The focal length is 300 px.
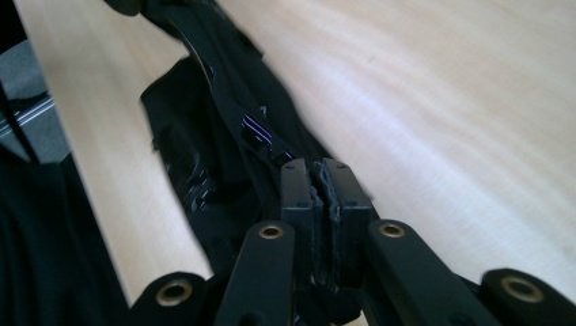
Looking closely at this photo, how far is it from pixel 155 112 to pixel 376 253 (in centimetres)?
20.4

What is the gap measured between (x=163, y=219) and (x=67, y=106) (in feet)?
0.513

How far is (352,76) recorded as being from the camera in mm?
222

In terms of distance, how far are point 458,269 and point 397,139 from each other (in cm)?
8.5

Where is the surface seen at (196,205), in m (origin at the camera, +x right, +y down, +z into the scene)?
(-0.060, 0.028, 0.195)

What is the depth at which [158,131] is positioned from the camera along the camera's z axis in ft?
0.709

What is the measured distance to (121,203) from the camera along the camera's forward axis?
0.214m

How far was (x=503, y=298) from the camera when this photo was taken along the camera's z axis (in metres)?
0.053

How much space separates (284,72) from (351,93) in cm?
5.6

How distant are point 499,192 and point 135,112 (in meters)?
0.270

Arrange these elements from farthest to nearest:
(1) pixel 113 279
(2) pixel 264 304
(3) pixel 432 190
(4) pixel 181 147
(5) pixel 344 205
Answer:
(1) pixel 113 279
(4) pixel 181 147
(3) pixel 432 190
(5) pixel 344 205
(2) pixel 264 304

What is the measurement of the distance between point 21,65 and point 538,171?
179.2 centimetres

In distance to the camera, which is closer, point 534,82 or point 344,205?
point 344,205

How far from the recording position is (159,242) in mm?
197

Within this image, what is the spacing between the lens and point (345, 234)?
0.078 metres

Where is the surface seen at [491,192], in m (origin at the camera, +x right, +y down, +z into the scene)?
(0.120, 0.017, 0.173)

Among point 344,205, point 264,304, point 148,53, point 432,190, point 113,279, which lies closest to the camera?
point 264,304

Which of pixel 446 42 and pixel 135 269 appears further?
pixel 446 42

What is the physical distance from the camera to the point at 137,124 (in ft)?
0.789

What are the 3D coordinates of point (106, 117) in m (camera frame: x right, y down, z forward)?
(-0.154, -0.039, 0.250)

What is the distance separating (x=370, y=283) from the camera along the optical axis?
0.073m

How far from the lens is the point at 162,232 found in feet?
0.652
